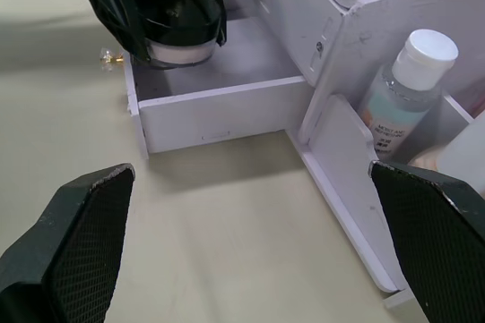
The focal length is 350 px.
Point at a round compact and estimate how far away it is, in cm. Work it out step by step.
Location: (180, 19)
Edge pixels: (142, 25), (220, 25)
Size in pixels = 220 - 142 = 78 px
Physical size ~ 4.9 cm
Distance = focal length * physical size / size in pixels = 350 * 4.9 / 78 = 22.0 cm
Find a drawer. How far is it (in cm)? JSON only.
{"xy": [298, 10], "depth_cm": 20.6}
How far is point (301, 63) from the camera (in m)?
0.214
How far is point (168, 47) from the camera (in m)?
0.219
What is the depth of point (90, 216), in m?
0.070
